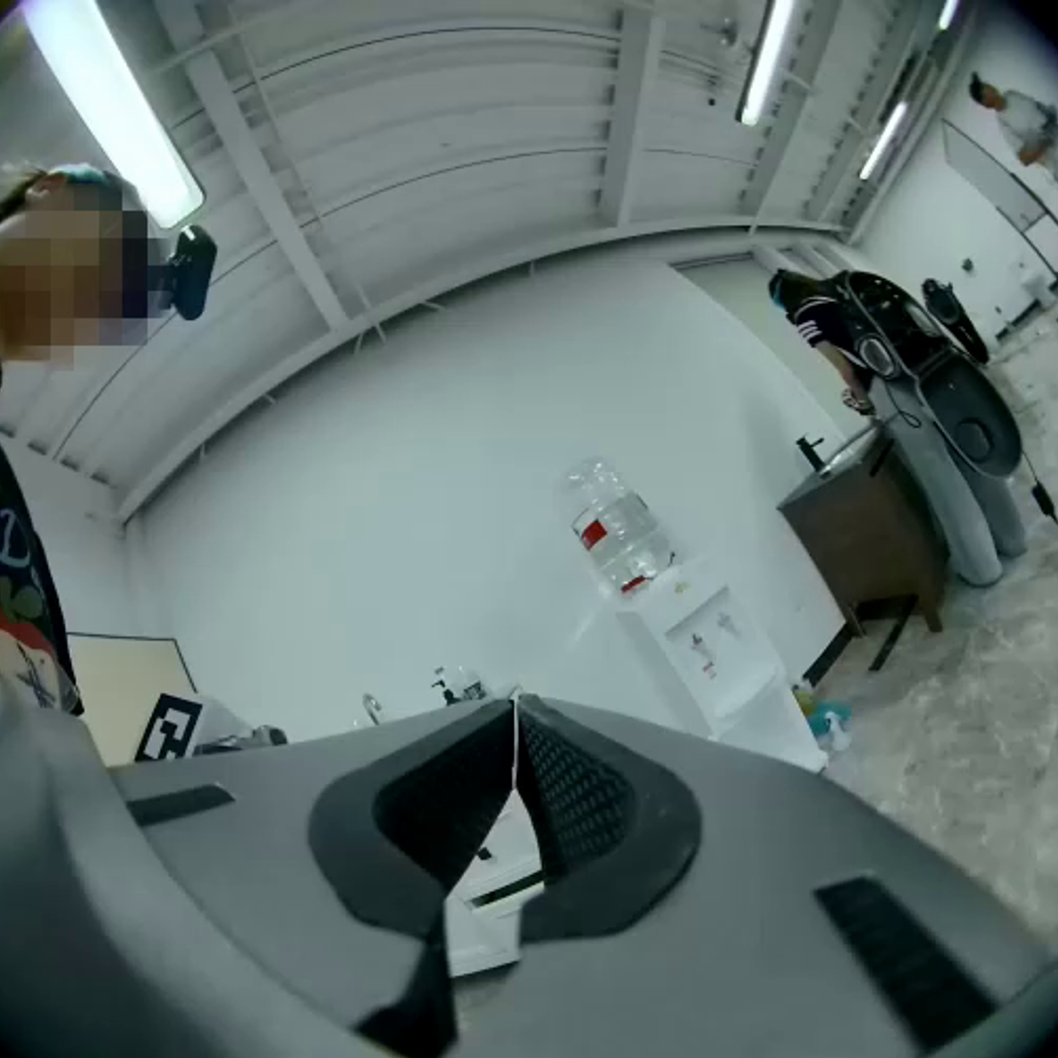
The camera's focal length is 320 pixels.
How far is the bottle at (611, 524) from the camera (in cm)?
103.9
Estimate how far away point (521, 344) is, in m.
1.51
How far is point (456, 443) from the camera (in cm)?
136.0
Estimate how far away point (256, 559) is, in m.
1.25
